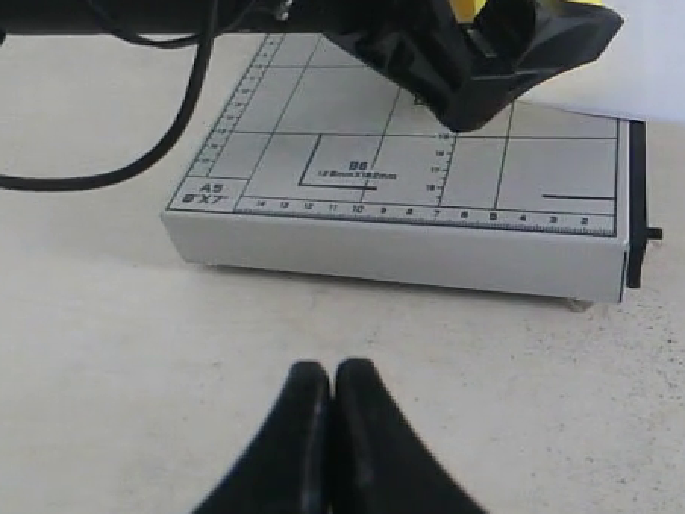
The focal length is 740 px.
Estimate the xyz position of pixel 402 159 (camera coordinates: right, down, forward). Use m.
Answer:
(0.024, -0.039, 0.295)

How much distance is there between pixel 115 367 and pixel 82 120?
0.192 m

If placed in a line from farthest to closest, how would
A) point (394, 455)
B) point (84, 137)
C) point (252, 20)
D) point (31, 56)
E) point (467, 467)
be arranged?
point (31, 56) → point (84, 137) → point (467, 467) → point (252, 20) → point (394, 455)

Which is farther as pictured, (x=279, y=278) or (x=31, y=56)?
(x=31, y=56)

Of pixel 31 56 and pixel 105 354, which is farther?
pixel 31 56

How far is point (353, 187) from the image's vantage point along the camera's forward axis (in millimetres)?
290

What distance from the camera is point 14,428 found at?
0.293 metres

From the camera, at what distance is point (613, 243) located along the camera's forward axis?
0.809 feet

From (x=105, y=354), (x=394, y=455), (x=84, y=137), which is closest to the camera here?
(x=394, y=455)

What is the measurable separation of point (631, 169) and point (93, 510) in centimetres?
22.1

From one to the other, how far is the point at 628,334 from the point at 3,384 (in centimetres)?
24.3

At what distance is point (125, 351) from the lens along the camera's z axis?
1.009ft

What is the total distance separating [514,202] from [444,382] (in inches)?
2.70

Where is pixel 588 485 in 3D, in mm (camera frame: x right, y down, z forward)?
(74, 69, 233)

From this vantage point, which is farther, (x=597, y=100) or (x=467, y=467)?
(x=597, y=100)

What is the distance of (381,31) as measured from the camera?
235 millimetres

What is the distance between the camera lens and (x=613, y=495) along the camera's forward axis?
23.0cm

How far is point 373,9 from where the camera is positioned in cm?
22.9

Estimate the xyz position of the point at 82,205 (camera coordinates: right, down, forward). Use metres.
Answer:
(-0.133, -0.026, 0.380)

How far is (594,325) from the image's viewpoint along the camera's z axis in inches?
10.62

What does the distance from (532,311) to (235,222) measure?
0.118 metres

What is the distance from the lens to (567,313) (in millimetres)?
276

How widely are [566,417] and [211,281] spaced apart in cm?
15.6
